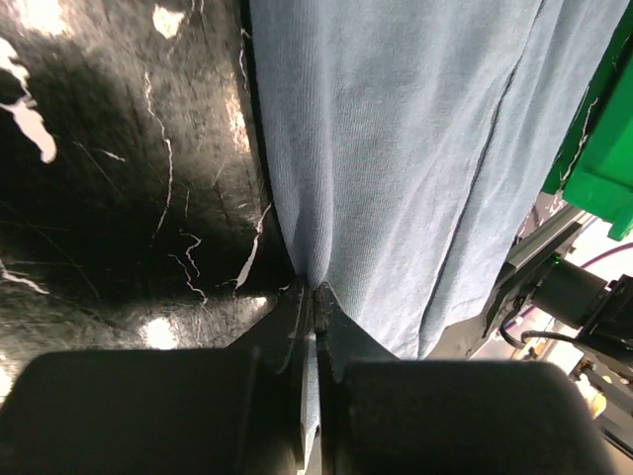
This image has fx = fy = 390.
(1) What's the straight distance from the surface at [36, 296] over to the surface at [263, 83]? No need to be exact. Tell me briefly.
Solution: 3 inches or so.
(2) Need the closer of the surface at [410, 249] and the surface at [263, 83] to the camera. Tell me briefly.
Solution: The surface at [263, 83] sits closer.
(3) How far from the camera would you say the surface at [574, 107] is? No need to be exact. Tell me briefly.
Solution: About 9 inches.
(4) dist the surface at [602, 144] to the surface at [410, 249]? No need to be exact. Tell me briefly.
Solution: approx 10 inches
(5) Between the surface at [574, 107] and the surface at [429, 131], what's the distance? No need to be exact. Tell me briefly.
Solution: It's about 6 inches.
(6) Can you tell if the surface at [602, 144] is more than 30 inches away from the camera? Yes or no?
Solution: No.
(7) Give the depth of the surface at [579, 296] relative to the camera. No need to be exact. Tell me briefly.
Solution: The camera is 16 inches from the surface at [579, 296].
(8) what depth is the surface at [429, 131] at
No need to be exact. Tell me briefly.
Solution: I'd estimate 6 inches.
